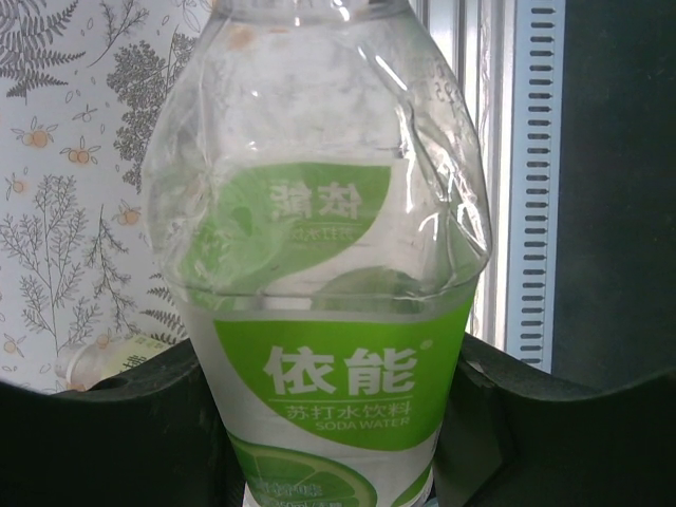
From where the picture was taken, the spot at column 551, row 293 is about 34.6 centimeters away.
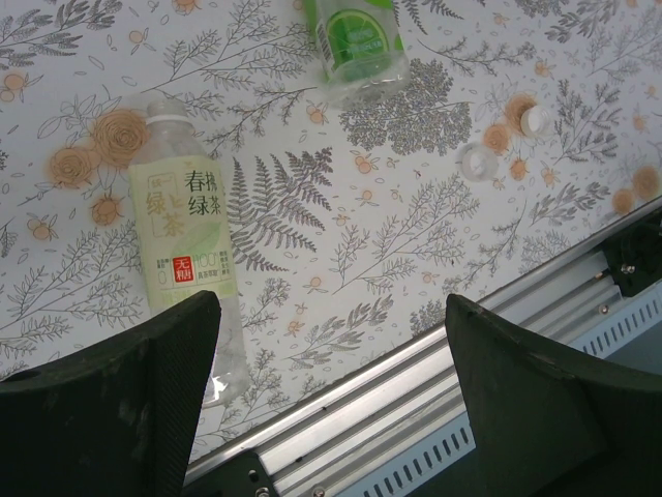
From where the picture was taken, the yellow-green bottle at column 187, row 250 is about 26.5 centimeters away.
